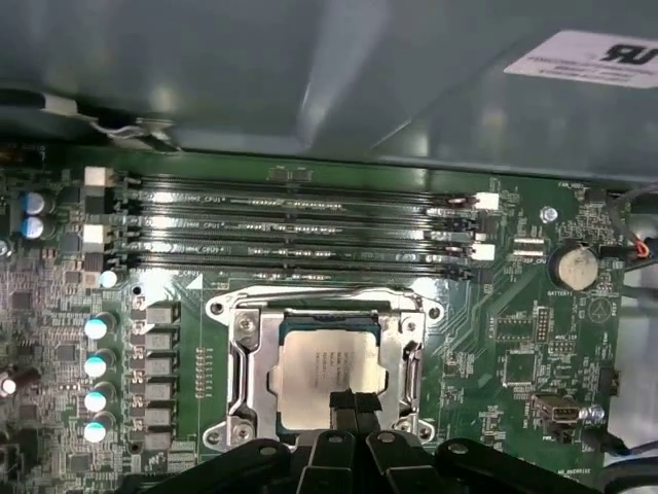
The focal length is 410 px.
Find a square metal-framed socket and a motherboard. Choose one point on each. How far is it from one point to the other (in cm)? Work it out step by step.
Square metal-framed socket: at (304, 344), depth: about 16.9 cm
Motherboard: at (124, 244), depth: about 15.5 cm
Offset in the image plane: about 8.0 cm
Depth offset = 16.9 - 15.5 = 1.4 cm
Total distance = sqrt(offset in the image plane^2 + depth offset^2) = sqrt(8.0^2 + 1.4^2) = 8.1 cm
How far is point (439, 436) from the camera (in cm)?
19.0
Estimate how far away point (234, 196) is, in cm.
16.7
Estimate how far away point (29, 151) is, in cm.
15.6
